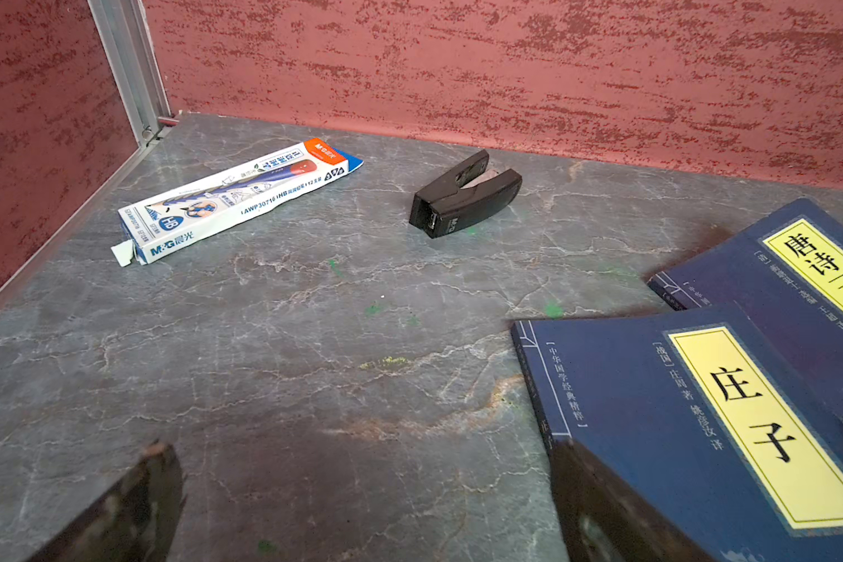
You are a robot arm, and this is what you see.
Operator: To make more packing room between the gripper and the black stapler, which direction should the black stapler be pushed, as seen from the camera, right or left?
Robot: right
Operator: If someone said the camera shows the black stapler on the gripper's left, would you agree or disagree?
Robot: disagree
